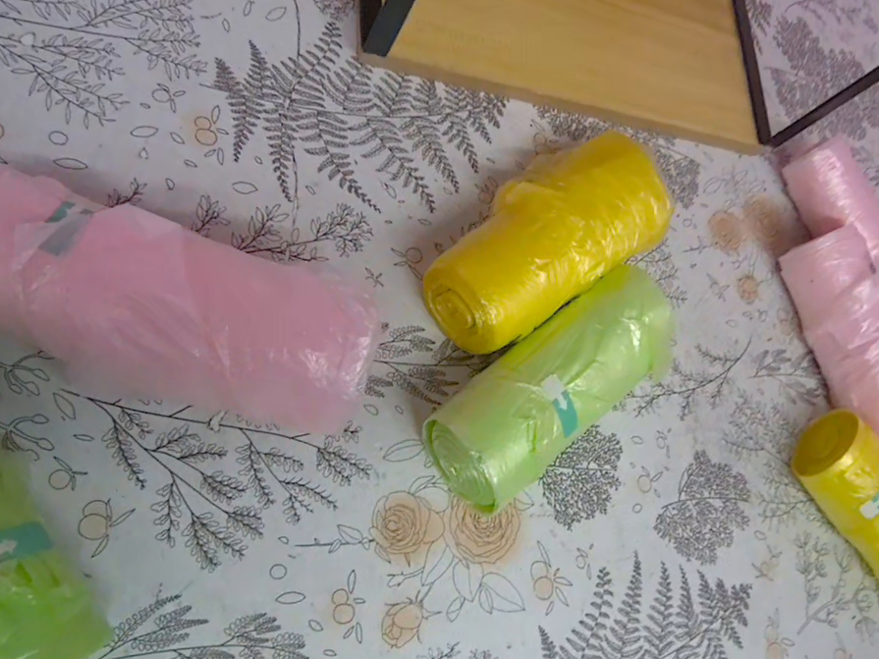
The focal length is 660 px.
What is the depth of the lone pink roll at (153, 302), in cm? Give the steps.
Real size: about 6.0 cm
Opposite edges: (121, 393), (181, 225)
Apparent size = sqrt((181 - 121)^2 + (393 - 225)^2) = 178 px
Distance = focal length * real size / apparent size = 660 * 6.0 / 178 = 22.2 cm
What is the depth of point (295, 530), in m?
0.28
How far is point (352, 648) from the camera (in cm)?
27.4
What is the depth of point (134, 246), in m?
0.23
